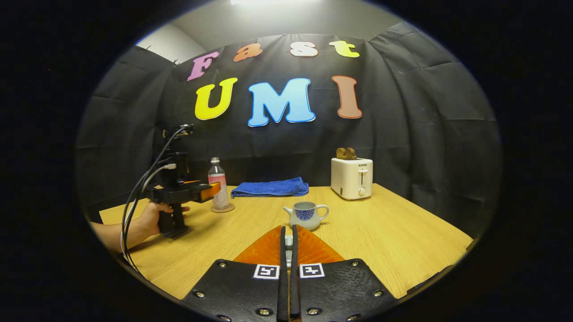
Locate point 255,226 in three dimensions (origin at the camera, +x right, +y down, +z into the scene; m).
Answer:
(-0.083, 0.186, 0.340)

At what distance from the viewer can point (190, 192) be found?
0.772 feet

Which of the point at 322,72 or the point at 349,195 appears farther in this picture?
the point at 322,72

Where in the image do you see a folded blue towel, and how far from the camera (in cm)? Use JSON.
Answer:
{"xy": [269, 187], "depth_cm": 63.3}

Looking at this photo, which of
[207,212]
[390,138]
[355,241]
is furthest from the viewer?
[390,138]

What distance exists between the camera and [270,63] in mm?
678

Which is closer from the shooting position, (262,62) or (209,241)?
(209,241)

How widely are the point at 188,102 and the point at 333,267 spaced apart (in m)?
1.112

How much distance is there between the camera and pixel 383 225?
270mm

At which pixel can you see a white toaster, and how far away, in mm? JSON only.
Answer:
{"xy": [352, 178], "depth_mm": 464}

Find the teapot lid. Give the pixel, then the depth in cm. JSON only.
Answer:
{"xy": [289, 242], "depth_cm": 10.8}

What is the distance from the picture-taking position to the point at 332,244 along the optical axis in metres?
0.242

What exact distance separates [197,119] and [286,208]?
0.804 metres

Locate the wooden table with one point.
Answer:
[403, 232]

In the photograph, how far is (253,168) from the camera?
0.738 m

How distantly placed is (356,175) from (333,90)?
21.51 inches

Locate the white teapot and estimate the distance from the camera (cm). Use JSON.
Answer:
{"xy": [306, 215], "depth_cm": 30.9}

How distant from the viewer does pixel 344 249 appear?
218 mm

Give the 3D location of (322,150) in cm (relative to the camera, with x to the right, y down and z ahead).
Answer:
(17.6, -8.2, 69.6)

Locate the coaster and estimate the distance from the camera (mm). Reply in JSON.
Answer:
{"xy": [227, 209], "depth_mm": 442}

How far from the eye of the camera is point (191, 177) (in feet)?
2.471

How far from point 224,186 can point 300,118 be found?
508mm

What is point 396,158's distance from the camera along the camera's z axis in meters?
0.604
